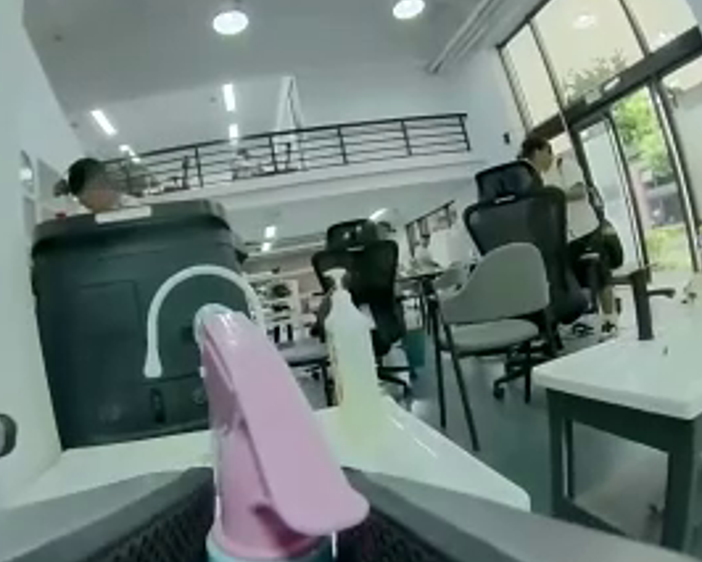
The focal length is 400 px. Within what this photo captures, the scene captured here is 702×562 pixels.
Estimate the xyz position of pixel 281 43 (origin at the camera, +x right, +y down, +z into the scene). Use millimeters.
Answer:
(-1003, -3767, 5661)

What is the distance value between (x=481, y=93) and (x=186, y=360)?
7299 mm

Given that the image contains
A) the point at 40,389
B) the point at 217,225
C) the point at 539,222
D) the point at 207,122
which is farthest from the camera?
the point at 207,122

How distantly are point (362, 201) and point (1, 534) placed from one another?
660.7cm

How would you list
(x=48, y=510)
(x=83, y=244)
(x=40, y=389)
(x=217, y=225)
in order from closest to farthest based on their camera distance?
(x=48, y=510)
(x=40, y=389)
(x=83, y=244)
(x=217, y=225)

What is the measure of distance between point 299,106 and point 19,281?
246.13 inches

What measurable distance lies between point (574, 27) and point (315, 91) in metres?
4.064

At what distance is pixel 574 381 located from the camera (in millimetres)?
814

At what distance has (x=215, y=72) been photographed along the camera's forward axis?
5.509 meters

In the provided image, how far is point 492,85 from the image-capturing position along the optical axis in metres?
6.477

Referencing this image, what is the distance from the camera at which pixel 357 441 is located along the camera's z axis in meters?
0.707

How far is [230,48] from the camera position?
5.389 m

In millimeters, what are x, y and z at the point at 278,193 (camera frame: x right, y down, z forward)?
(-1118, -1371, 6087)

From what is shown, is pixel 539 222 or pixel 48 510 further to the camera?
pixel 539 222

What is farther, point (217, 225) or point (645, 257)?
point (645, 257)

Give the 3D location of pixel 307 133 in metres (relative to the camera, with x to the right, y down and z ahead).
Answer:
(-0.666, -2.414, 6.241)

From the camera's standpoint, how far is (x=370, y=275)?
237.9cm

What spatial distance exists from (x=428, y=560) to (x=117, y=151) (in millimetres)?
6896

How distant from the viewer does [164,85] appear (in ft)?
17.312

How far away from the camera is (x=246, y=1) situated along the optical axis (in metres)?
4.866

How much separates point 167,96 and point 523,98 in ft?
18.942

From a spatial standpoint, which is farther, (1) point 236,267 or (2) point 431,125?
(2) point 431,125

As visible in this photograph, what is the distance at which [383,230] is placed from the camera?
246.1 cm
